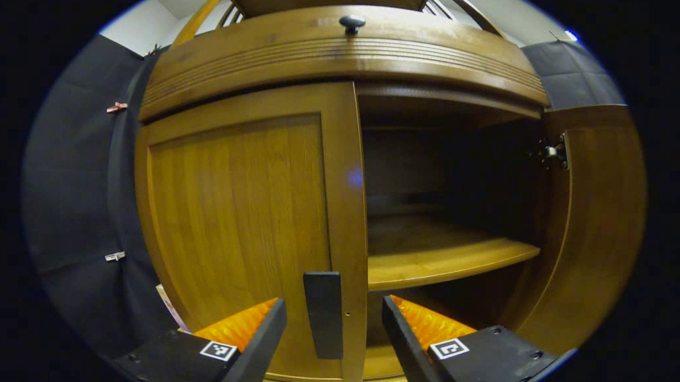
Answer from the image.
Locate a bare wooden shelf with one point. Return JSON.
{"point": [438, 256]}
Is there a cabinet in view? Return JSON.
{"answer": true}
